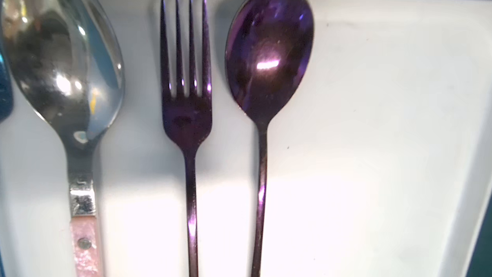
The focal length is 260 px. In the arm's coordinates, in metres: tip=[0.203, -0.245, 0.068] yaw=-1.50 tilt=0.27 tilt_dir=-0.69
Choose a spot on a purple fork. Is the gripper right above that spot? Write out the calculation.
Purple fork: pixel (187, 110)
Where the gripper would land: (207, 191)
Gap right in the image ≈ -0.009 m
Gap up in the image ≈ 0.045 m
Image right, in the arm's axes = (cos(yaw), sin(yaw)) = (cos(-1.50), sin(-1.50)) = (0.071, -0.997)
Image up, in the arm's axes = (-sin(yaw), cos(yaw)) = (0.997, 0.071)
Move = gap right × image right + gap up × image up = -0.009 × (0.071, -0.997) + 0.045 × (0.997, 0.071) = (0.044, 0.012) m
Goal = tip + move = (0.203, -0.245) + (0.044, 0.012) = (0.247, -0.233) m
Length of the move = √(0.044² + 0.012²) = 0.046 m
Lined up (within 0.02 m)? 0.046 ≥ 0.02, so no
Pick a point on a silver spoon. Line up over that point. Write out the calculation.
Silver spoon: pixel (62, 49)
Where the gripper would land: (207, 191)
Gap right in the image ≈ -0.056 m
Gap up in the image ≈ 0.072 m
Image right, in the arm's axes = (cos(yaw), sin(yaw)) = (cos(-1.50), sin(-1.50)) = (0.071, -0.997)
Image up, in the arm's axes = (-sin(yaw), cos(yaw)) = (0.997, 0.071)
Move = gap right × image right + gap up × image up = -0.056 × (0.071, -0.997) + 0.072 × (0.997, 0.071) = (0.068, 0.061) m
Goal = tip + move = (0.203, -0.245) + (0.068, 0.061) = (0.271, -0.184) m
Length of the move = √(0.068² + 0.061²) = 0.091 m
Lined up already (within 0.02 m)? 0.091 ≥ 0.02, so no
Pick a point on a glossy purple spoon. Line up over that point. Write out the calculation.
Glossy purple spoon: pixel (271, 34)
Where the gripper would land: (207, 191)
Gap right in the image ≈ 0.027 m
Gap up in the image ≈ 0.077 m
Image right, in the arm's axes = (cos(yaw), sin(yaw)) = (cos(-1.50), sin(-1.50)) = (0.071, -0.997)
Image up, in the arm's axes = (-sin(yaw), cos(yaw)) = (0.997, 0.071)
Move = gap right × image right + gap up × image up = 0.027 × (0.071, -0.997) + 0.077 × (0.997, 0.071) = (0.079, -0.021) m
Goal = tip + move = (0.203, -0.245) + (0.079, -0.021) = (0.282, -0.266) m
Length of the move = √(0.079² + (-0.021)²) = 0.082 m
Lined up already (within 0.02 m)? 0.082 ≥ 0.02, so no
